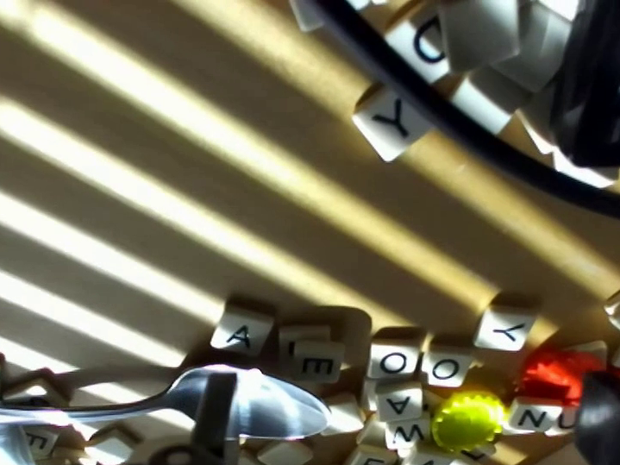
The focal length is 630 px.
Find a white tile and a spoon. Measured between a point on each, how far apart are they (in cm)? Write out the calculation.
White tile: at (390, 122), depth ≈ 18.4 cm
Spoon: at (278, 411), depth ≈ 24.4 cm
Offset across the image ≈ 9.9 cm
Depth offset = 24.4 - 18.4 = 6.0 cm
Total distance = √(offset across the image² + depth offset²) = √(9.9² + 6.0²) = 11.6 cm
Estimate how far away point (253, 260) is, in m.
0.22
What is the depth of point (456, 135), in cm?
17.9
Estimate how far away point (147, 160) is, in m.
0.19
